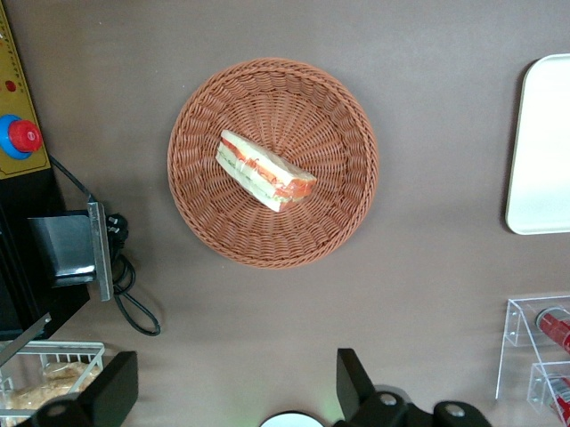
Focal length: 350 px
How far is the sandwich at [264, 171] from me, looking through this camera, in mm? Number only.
433
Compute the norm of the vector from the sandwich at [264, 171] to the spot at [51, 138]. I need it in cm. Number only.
35.3
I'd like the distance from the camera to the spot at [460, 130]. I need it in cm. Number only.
51.9
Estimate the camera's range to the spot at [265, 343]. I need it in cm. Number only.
63.4
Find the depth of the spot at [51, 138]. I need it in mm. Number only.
526
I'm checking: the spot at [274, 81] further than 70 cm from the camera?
no
